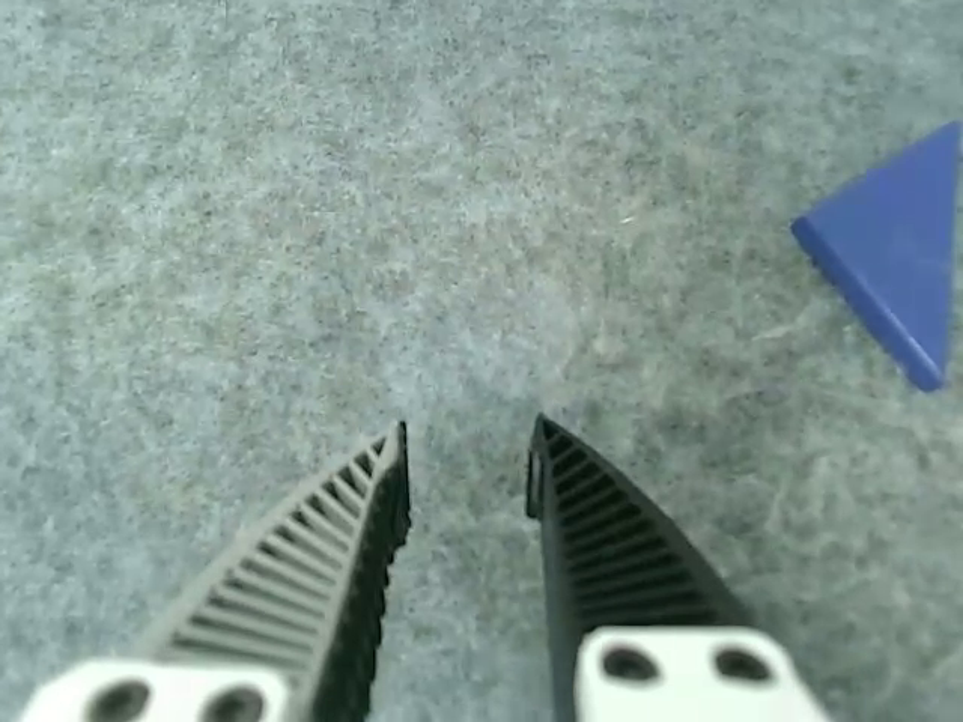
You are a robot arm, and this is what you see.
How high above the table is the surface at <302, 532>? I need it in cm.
4.9cm.
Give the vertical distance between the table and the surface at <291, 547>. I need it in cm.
5.1cm.
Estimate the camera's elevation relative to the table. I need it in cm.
14.8cm.
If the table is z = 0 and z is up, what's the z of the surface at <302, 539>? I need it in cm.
5.0cm.
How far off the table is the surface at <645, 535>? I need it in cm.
5.1cm.
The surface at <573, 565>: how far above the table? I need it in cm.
5.4cm.
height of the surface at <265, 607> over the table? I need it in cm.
6.0cm.
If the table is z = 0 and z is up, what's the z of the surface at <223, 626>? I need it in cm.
6.2cm.
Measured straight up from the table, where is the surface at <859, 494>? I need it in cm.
0.0cm.
